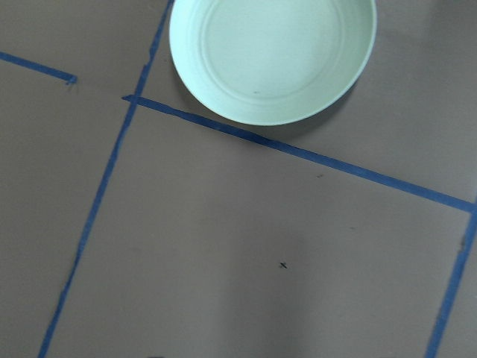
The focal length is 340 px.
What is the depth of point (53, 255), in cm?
43.6
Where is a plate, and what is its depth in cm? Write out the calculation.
Position in the image: (264, 63)
Endpoints: (174, 62), (365, 62)
Size in pixels = 365 - 174 = 191 px
True size ≈ 21.2 cm
Distance from the camera = focal length · true size / size in pixels = 340 · 21.2 / 191 = 37.7 cm
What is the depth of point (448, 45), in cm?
37.4
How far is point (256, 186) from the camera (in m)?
0.396
